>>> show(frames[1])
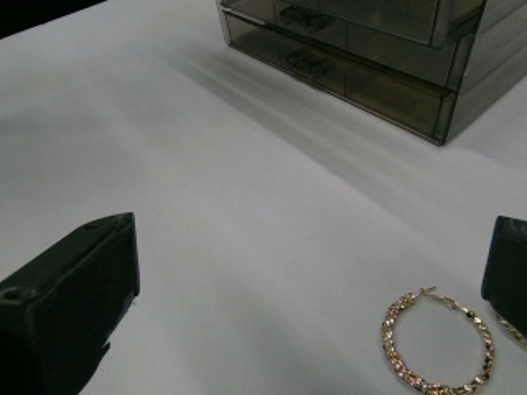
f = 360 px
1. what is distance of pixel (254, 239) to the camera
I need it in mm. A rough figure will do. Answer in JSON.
{"estimate_mm": 197}
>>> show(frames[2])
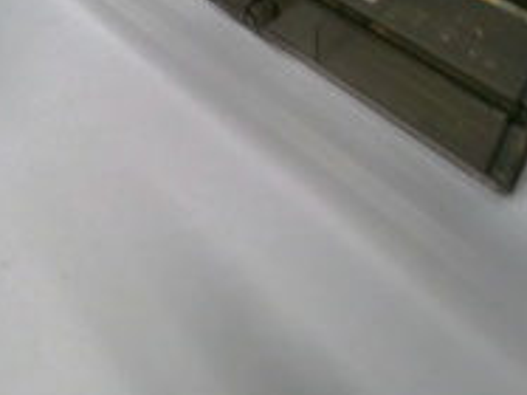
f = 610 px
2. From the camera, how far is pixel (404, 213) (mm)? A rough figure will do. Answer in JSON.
{"estimate_mm": 198}
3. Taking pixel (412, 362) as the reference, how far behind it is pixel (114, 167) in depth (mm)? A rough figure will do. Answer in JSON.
{"estimate_mm": 40}
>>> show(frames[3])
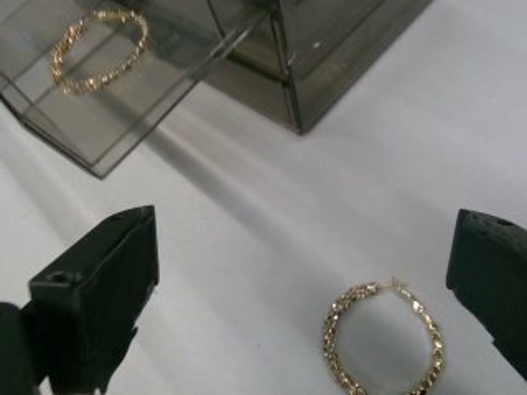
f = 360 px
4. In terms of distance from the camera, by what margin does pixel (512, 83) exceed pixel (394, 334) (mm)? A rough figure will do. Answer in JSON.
{"estimate_mm": 43}
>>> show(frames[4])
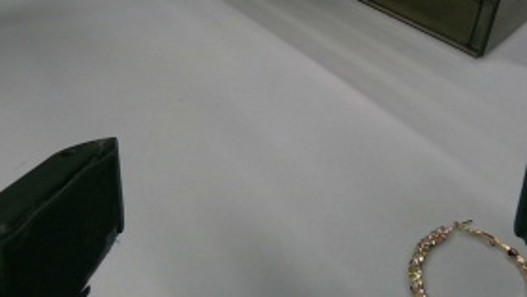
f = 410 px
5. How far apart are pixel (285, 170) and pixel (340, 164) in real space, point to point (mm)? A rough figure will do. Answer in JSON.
{"estimate_mm": 25}
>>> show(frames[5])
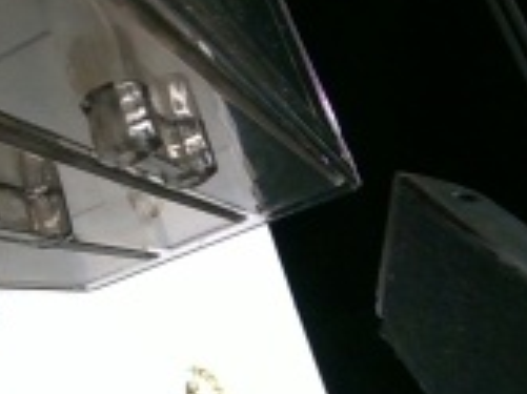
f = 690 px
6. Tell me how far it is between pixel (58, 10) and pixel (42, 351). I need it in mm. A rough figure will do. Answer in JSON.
{"estimate_mm": 156}
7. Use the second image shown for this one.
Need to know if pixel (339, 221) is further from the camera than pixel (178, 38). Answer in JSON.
{"estimate": false}
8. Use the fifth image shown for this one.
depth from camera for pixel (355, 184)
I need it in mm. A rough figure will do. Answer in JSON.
{"estimate_mm": 220}
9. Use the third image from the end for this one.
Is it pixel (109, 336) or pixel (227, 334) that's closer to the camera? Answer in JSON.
{"estimate": "pixel (109, 336)"}
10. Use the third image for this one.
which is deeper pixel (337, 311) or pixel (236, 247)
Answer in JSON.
{"estimate": "pixel (236, 247)"}
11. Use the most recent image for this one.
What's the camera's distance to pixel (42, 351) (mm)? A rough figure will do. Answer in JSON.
{"estimate_mm": 211}
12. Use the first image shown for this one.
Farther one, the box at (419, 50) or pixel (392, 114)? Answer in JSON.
{"estimate": "pixel (392, 114)"}
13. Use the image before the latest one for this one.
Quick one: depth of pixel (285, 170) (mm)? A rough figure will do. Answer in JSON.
{"estimate_mm": 191}
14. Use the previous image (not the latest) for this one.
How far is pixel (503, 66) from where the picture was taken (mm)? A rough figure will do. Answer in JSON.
{"estimate_mm": 205}
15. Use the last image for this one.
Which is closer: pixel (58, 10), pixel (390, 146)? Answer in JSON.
{"estimate": "pixel (58, 10)"}
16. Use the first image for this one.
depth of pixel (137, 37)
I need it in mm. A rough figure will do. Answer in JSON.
{"estimate_mm": 406}
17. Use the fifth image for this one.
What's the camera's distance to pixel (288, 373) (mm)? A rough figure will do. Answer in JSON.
{"estimate_mm": 456}
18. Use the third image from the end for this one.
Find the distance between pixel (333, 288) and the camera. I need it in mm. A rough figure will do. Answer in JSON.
{"estimate_mm": 146}
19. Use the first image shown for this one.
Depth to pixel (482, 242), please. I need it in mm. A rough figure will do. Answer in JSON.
{"estimate_mm": 171}
